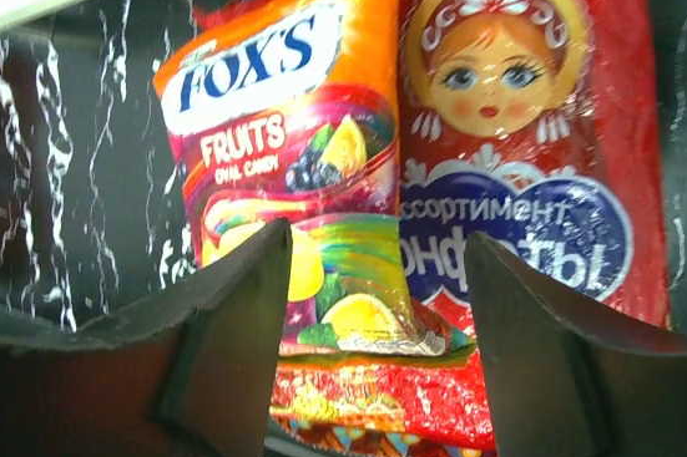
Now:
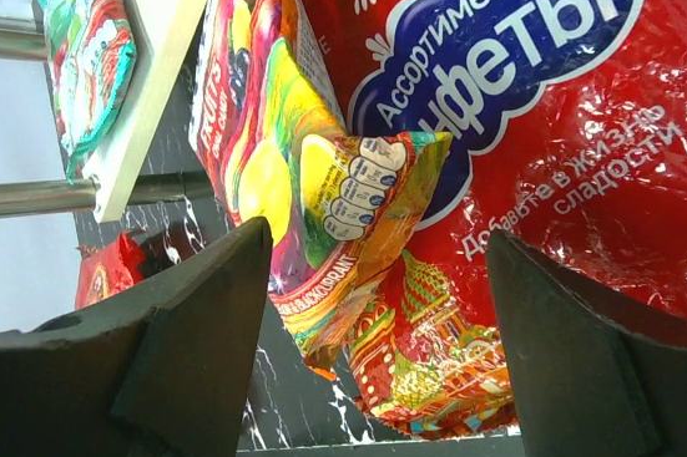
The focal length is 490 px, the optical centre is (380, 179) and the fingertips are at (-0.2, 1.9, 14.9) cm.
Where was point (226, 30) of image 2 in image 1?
[319, 129]
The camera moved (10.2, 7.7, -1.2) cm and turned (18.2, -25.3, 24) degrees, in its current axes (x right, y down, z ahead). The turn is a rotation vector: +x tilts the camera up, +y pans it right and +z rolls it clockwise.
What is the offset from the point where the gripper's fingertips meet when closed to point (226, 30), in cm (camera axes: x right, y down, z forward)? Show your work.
In image 1: (319, 129)
Lens distortion: small
Corrected for the turn = (319, 129) rotated by (-18.2, 25.3, -24) degrees = (556, 269)
Shift in x = 556 − 226 = 330 px
Pixels from centre = 556 − 380 = 176 px
Depth = (focal length × move right − pixels from centre × move ahead) / shift = (490 × 10.2 − 176 × (-1.2)) / 330 = (4998 − (-211.2)) / 330 = 5209.2 / 330 = 15.8 cm
Right of the camera = (x − centre x) × depth / focal length = (226 − 380) × 15.8 / 490 = -5.0 cm
Down from the camera = (y − centre y) × depth / focal length = (30 − 179) × 15.8 / 490 = -4.8 cm
Offset = (right, down, depth) − fingertips = (-5.0, -4.8, 15.8) − (-0.2, 1.9, 14.9) = (-4.8, -6.7, 0.9) cm
Would the fingertips close on that exact spot? no
